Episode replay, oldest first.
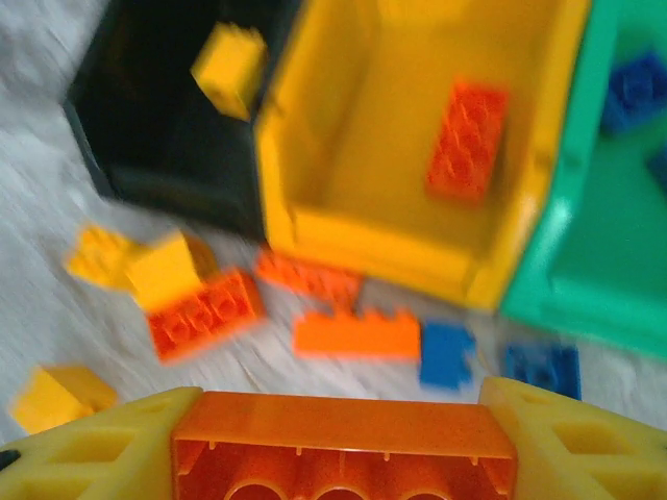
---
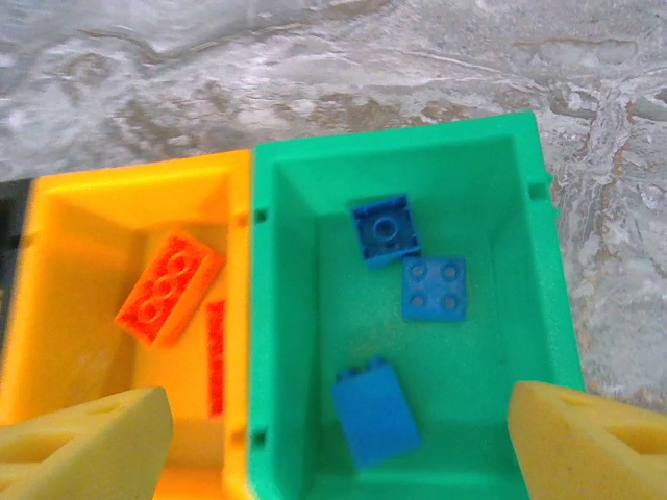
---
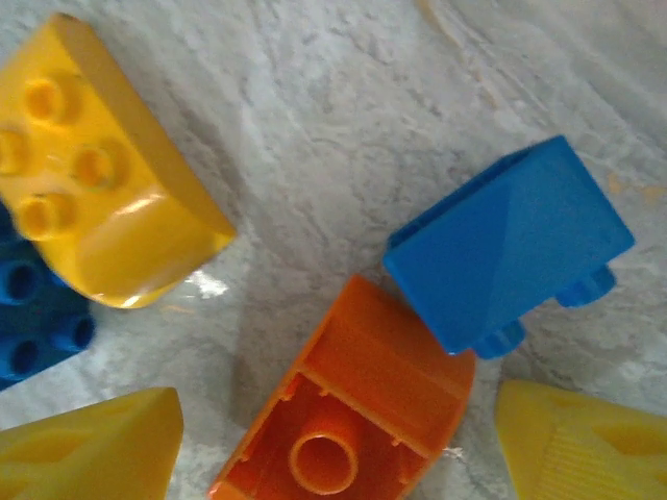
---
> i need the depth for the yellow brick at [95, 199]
3.2 in.
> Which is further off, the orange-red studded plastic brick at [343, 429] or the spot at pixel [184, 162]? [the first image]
The spot at pixel [184, 162].
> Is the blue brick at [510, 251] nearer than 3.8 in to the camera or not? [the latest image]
Yes.
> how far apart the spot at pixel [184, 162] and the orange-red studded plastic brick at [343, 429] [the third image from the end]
9.9 in.
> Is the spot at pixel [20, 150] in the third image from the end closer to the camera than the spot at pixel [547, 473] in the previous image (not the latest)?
No.
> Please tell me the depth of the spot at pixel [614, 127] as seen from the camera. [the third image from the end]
8.2 in.
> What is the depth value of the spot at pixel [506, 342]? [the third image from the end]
8.5 in.
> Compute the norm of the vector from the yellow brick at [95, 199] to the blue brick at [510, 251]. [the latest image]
3.1 in.
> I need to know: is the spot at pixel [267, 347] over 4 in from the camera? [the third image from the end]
Yes.
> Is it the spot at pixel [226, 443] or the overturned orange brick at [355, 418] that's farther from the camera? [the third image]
The spot at pixel [226, 443].
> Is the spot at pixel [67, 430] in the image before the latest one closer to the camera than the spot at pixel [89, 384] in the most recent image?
Yes.
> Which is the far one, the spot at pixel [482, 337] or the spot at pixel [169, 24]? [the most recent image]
The spot at pixel [169, 24].
